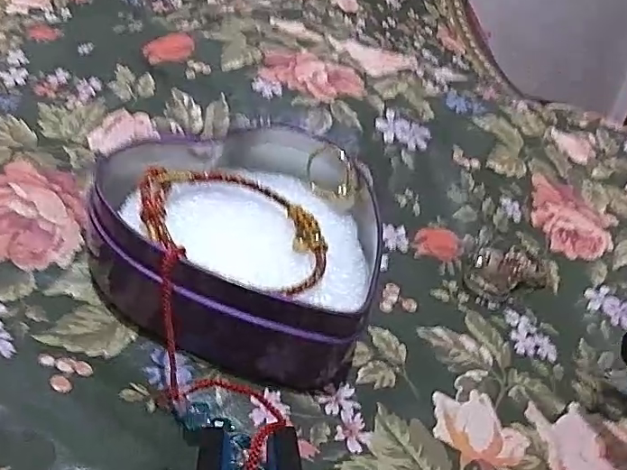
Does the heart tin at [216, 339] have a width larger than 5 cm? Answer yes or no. yes
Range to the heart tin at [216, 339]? 164 mm
